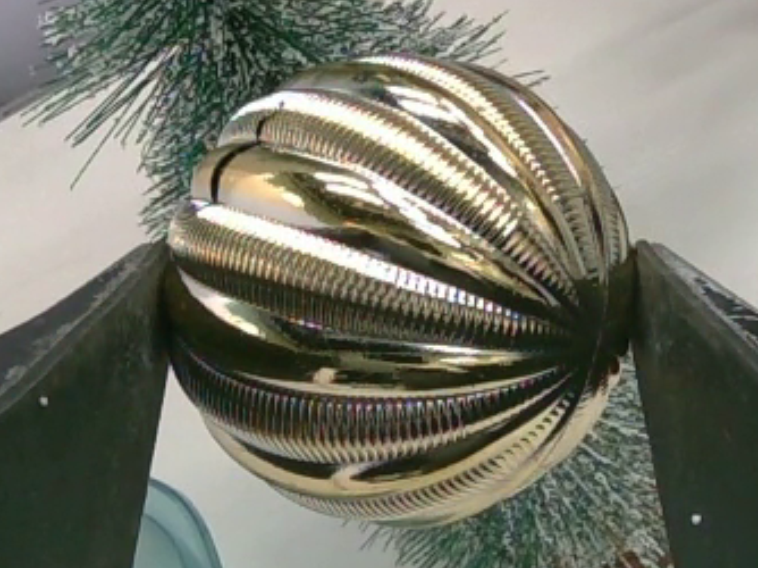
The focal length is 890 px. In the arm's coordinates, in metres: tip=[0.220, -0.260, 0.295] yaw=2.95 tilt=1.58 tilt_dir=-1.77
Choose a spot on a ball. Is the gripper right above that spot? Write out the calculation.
Ball: at (398, 241)
Where the gripper would land: (407, 264)
Offset right in the picture ≈ 0.009 m
Offset up in the picture ≈ -0.011 m, after correcting for the viewing angle (in raw pixels, the point is above the landing spot)
Picture right, in the arm's axes = (cos(yaw), sin(yaw)) = (cos(2.95), sin(2.95)) = (-0.982, 0.190)
Picture up, in the arm's axes = (-sin(yaw), cos(yaw)) = (-0.190, -0.982)
Move = offset right * picture right + offset up * picture up = 0.009 * (-0.982, 0.190) + (-0.011) * (-0.190, -0.982) = (-0.007, 0.013) m
Goal = tip + move = (0.220, -0.260) + (-0.007, 0.013) = (0.213, -0.247) m
Length of the move = sqrt((-0.007)^2 + 0.013^2) = 0.015 m
Lined up (within 0.02 m)? 0.015 < 0.02, so yes
